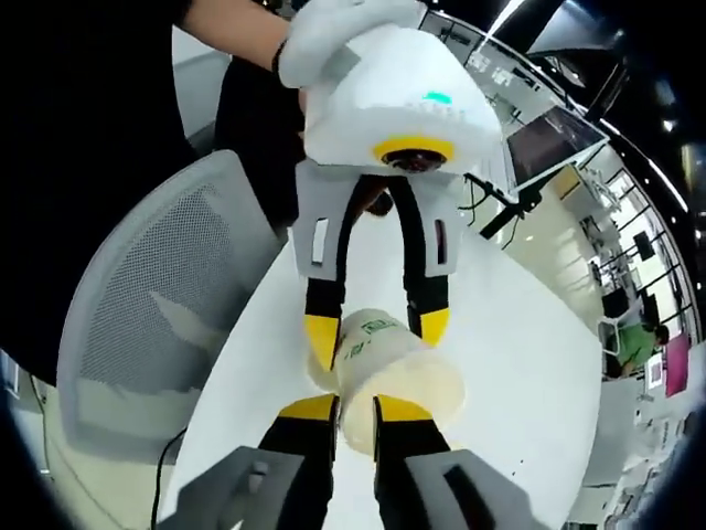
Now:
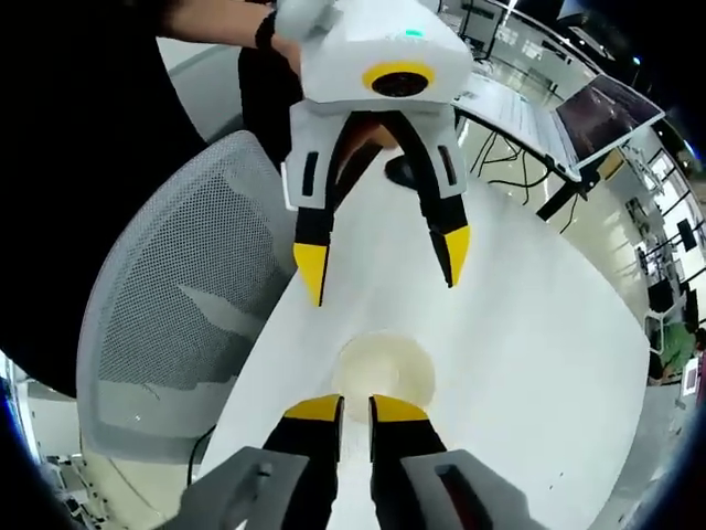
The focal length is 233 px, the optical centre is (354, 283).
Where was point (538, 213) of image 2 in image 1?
[482, 233]
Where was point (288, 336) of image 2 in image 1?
[254, 347]
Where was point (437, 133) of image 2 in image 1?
moved
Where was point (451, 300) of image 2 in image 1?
[399, 314]
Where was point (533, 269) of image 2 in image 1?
[475, 286]
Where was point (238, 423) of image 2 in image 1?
[210, 431]
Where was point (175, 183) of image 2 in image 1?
[159, 196]
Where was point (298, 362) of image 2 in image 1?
[264, 371]
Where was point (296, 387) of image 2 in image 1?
[263, 394]
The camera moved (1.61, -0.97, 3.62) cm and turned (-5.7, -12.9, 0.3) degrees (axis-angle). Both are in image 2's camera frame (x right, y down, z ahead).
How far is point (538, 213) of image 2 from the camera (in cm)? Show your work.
Same point in image 1: (482, 233)
Lens distortion: too large to triangulate
Depth by eye ≈ 42.6 cm
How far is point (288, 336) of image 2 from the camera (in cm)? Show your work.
Same point in image 1: (254, 347)
Lens distortion: too large to triangulate
Depth by eye ≈ 27.8 cm
